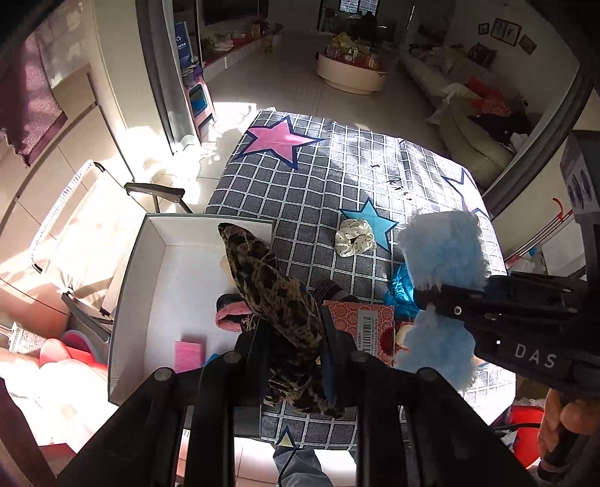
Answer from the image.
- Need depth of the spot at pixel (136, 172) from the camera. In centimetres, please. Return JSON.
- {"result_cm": 105.9}
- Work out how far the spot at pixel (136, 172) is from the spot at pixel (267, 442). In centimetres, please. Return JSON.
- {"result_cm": 142.1}
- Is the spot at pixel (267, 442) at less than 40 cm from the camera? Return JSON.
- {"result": true}
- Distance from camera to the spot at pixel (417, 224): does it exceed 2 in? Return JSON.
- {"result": true}
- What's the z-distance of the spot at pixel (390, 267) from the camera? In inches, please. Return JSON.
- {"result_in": 16.4}
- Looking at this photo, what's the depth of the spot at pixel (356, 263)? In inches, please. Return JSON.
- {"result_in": 16.3}
